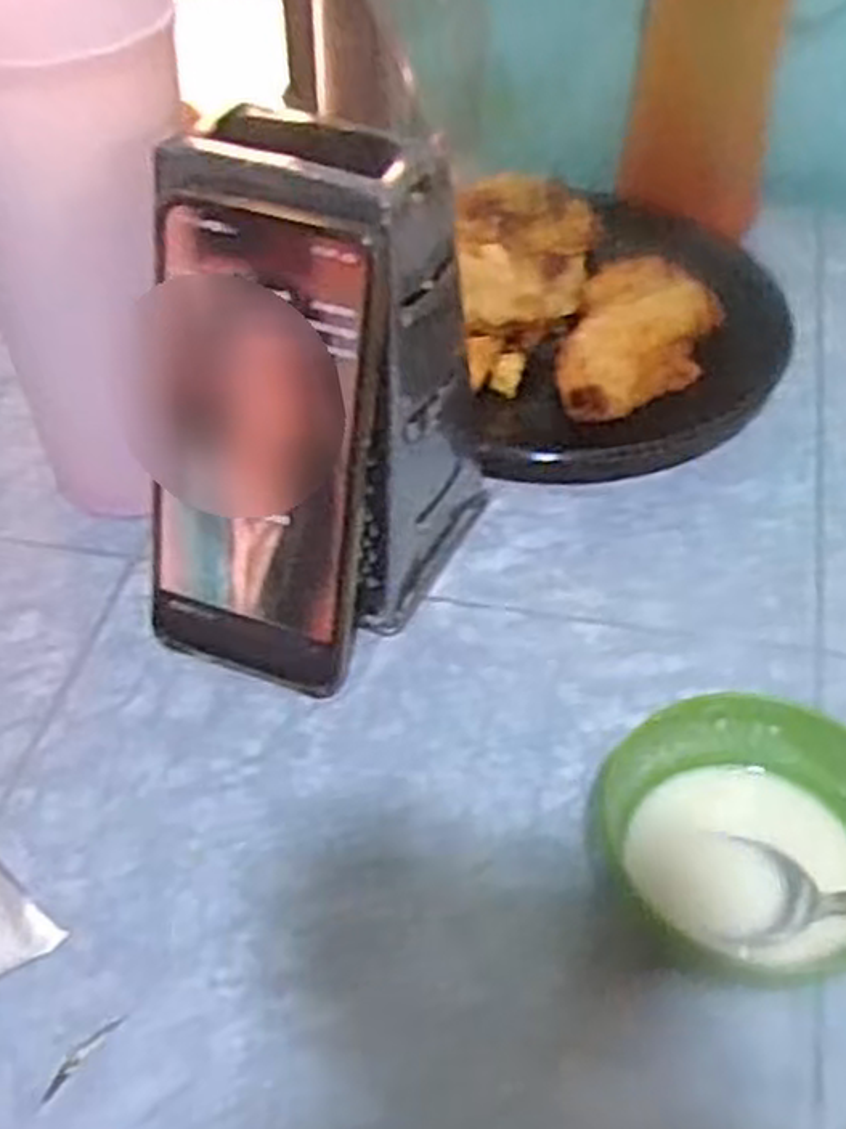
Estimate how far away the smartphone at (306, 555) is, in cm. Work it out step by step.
Edge pixels: (274, 214), (258, 678)
Real size parallel to the image plane ~ 15.8 cm
Size in the image = sqrt((274 - 258)**2 + (678 - 214)**2) = 464 px
Focal length ~ 1180 px
Distance from the camera = focal length * real size / size in the image = 1180 * 15.8 / 464 = 40.2 cm
